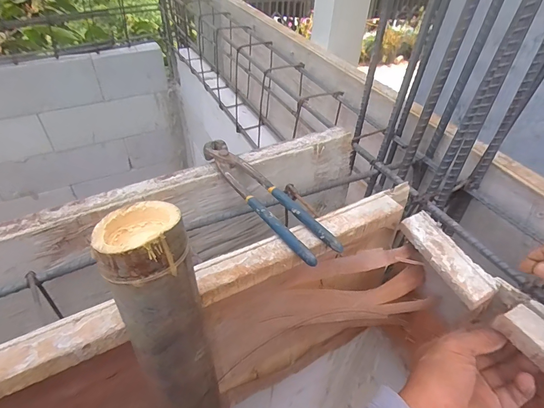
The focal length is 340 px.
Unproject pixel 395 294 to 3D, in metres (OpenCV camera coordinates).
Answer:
(0.148, 0.108, 0.408)

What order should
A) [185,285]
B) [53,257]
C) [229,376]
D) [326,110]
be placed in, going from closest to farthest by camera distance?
1. [185,285]
2. [53,257]
3. [229,376]
4. [326,110]

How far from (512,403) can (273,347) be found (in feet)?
0.882

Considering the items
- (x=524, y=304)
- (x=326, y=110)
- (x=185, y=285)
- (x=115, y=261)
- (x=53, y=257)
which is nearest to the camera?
(x=115, y=261)

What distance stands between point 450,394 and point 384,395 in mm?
56

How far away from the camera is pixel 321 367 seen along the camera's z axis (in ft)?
2.239

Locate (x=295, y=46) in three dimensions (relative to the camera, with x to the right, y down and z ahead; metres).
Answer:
(0.055, -0.380, 0.819)

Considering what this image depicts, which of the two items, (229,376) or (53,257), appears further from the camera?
(229,376)

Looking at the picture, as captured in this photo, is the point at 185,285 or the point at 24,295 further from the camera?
the point at 24,295

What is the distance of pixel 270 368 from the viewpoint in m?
0.498

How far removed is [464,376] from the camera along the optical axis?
1.007 feet

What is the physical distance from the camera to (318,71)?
0.767 metres

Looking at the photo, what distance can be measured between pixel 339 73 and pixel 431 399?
594 millimetres

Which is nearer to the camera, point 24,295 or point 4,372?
point 4,372

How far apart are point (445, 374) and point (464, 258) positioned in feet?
0.387

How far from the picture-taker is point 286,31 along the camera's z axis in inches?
33.79

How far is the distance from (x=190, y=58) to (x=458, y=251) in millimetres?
1226

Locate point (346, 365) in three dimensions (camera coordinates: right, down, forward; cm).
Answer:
(16.4, 35.7, 75.4)

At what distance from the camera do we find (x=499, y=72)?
320mm

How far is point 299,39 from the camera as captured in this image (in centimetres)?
83.5

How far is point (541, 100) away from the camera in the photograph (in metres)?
1.003

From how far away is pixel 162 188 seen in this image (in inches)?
16.06

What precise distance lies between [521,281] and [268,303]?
27.2cm
